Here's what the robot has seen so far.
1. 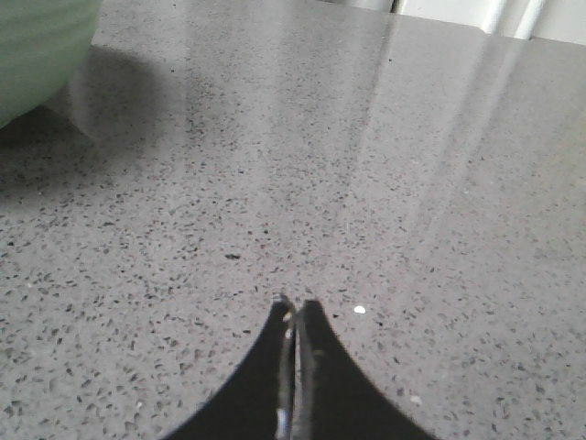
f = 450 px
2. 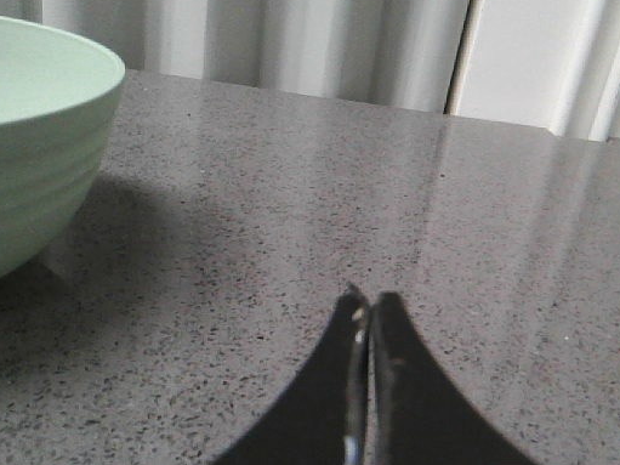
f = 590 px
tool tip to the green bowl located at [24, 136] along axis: 3.5 inches
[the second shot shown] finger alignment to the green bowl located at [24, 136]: left 4.4 inches, up 0.6 inches
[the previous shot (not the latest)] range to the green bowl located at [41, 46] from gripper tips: 6.3 inches
